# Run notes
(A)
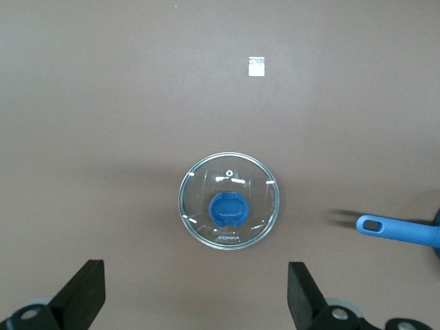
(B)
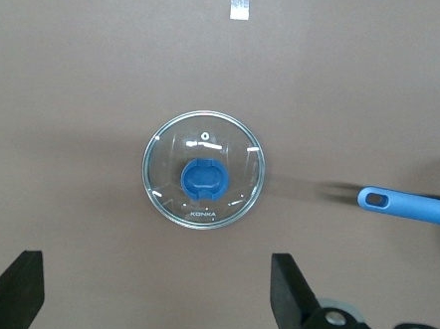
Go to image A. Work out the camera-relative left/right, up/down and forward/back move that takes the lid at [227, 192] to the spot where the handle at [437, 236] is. Right 0.301 m / down 0.058 m / back 0.047 m.
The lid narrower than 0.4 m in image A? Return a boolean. True
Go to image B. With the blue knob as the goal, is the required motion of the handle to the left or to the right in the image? Left.
